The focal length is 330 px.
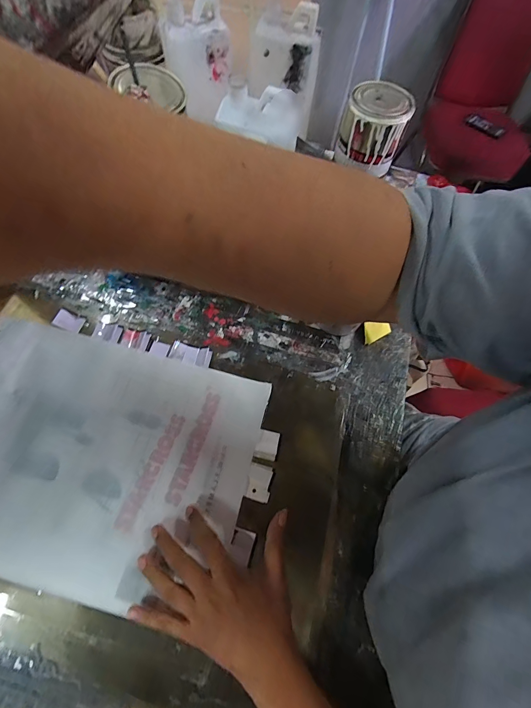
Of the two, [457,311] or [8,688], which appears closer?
[457,311]

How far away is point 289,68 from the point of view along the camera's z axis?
523 millimetres

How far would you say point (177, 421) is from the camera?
451 millimetres

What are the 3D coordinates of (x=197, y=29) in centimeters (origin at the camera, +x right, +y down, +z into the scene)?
(-10.1, -48.3, 49.6)

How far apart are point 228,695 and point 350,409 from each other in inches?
13.47

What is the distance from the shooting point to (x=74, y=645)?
0.352 meters

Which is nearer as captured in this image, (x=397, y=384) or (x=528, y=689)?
(x=528, y=689)

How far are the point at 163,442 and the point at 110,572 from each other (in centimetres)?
15.1

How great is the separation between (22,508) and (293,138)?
1.892ft

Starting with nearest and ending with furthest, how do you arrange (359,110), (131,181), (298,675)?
(131,181), (298,675), (359,110)

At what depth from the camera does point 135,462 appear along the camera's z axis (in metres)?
0.431

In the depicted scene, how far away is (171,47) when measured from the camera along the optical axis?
0.502 meters

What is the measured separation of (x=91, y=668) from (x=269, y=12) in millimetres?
869

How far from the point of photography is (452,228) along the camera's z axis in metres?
0.200

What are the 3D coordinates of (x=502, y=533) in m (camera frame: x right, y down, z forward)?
(0.165, 0.125, 0.232)

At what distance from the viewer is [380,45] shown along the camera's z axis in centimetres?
162.3

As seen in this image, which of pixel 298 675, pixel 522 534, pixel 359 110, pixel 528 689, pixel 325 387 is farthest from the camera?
pixel 359 110

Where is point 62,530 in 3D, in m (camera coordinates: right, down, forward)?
(-0.239, 0.207, 0.393)

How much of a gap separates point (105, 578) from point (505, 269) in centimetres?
47.4

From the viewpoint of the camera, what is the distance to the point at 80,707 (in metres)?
0.332

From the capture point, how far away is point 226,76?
1.796 feet

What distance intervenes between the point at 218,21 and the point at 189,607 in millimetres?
783
